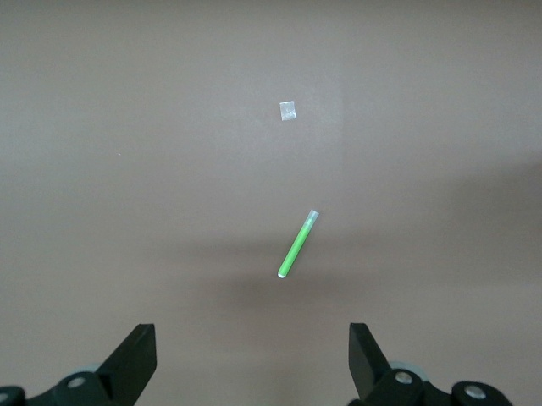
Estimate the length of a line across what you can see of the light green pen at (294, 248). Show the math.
Actual size ≈ 12.9 cm
Edge pixels: (280, 276), (315, 211)
Size in pixels = √((315 − 280)² + (276 − 211)²) = 74 px
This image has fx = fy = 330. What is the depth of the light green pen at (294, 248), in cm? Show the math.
Depth = focal length × actual size / size in pixels = 330 × 12.9 / 74 = 57.5 cm
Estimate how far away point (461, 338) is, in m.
0.587
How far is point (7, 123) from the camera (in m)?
0.572
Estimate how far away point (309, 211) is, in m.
0.570
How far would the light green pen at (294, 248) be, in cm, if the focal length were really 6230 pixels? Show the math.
Depth = focal length × actual size / size in pixels = 6230 × 12.9 / 74 = 1086.0 cm
